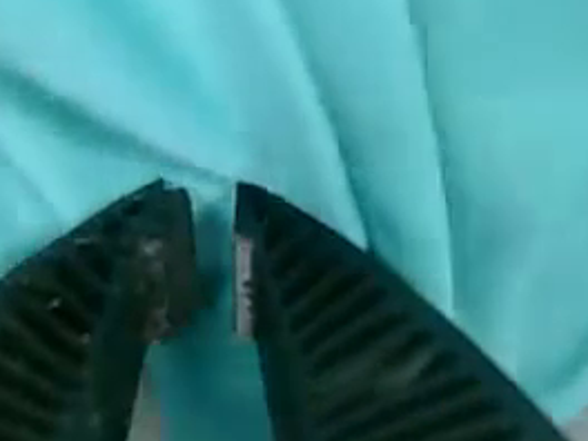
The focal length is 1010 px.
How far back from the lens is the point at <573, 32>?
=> 12.7 centimeters
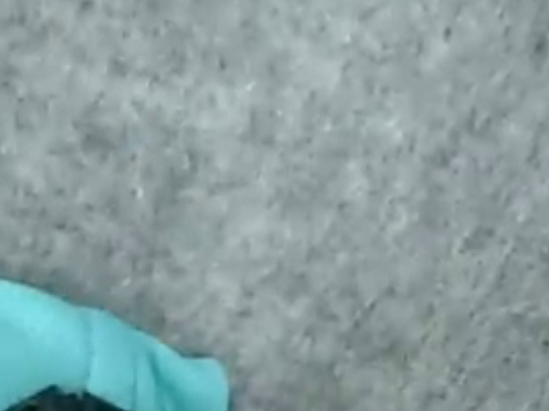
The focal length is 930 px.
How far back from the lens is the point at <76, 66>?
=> 12.3 centimeters
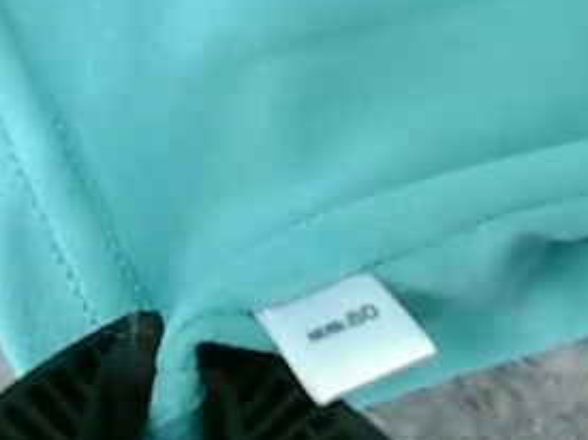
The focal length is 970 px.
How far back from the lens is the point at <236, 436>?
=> 10.5 centimeters
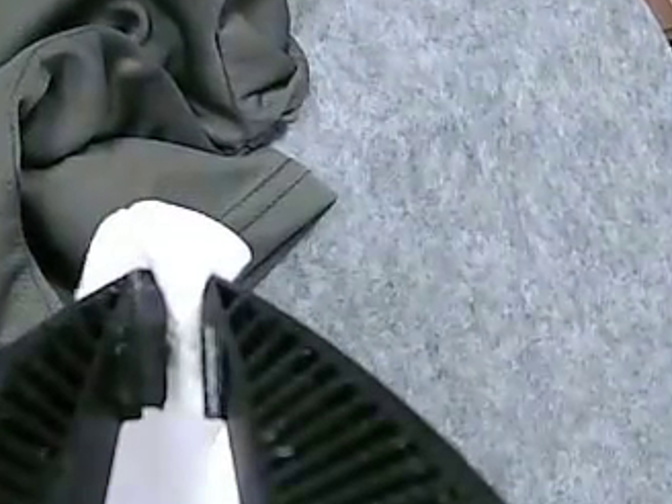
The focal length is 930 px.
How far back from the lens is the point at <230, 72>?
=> 24.7 centimeters
